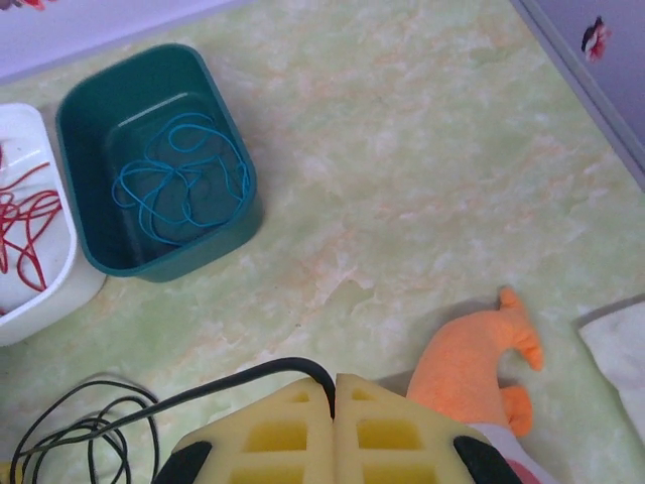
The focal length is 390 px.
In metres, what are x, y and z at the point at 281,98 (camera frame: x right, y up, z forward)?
(-0.050, 0.166, 0.451)

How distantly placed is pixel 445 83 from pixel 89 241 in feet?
1.278

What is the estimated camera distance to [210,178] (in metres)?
0.419

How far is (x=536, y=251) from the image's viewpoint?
34.6cm

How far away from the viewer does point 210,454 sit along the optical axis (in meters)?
0.060

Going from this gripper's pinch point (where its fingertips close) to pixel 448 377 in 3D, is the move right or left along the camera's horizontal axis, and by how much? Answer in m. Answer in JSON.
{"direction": "right", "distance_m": 0.082}

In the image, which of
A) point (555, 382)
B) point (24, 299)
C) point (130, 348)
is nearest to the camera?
point (555, 382)

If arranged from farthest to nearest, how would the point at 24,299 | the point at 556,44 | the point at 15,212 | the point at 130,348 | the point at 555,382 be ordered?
the point at 556,44 > the point at 15,212 > the point at 24,299 > the point at 130,348 > the point at 555,382

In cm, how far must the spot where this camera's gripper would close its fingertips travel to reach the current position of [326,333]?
25.7

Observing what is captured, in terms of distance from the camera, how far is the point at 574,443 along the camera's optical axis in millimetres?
289

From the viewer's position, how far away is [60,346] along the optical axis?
0.377 metres

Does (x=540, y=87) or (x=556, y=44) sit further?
(x=556, y=44)

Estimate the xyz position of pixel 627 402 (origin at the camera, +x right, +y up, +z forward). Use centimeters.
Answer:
(22.0, -11.7, 28.3)

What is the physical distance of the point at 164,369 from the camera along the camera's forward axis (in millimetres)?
354

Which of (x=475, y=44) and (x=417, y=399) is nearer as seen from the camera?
(x=417, y=399)

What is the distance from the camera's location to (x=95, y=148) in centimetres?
43.5

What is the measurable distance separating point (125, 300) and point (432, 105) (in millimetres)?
375

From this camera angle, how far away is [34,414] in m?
0.356

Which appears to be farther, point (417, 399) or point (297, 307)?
point (297, 307)

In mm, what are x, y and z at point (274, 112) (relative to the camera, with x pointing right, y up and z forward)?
(-58, 148, 445)

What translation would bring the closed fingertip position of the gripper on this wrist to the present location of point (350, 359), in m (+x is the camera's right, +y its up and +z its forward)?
(0.019, -0.063, 0.242)

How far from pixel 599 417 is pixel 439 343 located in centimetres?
13.4

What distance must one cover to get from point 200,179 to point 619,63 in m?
0.465

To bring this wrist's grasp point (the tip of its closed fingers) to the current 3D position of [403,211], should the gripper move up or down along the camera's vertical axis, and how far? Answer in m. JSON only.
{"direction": "up", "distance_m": 0.067}

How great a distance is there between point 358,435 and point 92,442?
0.372 m

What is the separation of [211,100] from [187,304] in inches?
9.14

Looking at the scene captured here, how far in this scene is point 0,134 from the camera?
0.435m
